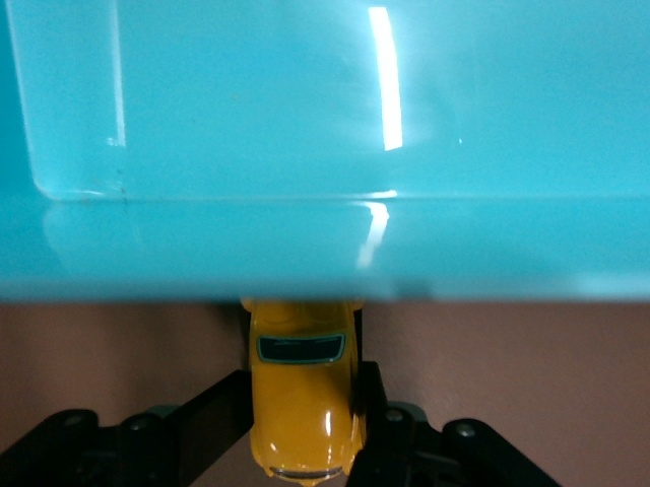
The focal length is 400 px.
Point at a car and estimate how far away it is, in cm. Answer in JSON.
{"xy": [302, 426], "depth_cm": 12.4}
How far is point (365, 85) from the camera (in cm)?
15.6
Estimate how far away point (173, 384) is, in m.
0.181
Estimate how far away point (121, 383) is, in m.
0.180
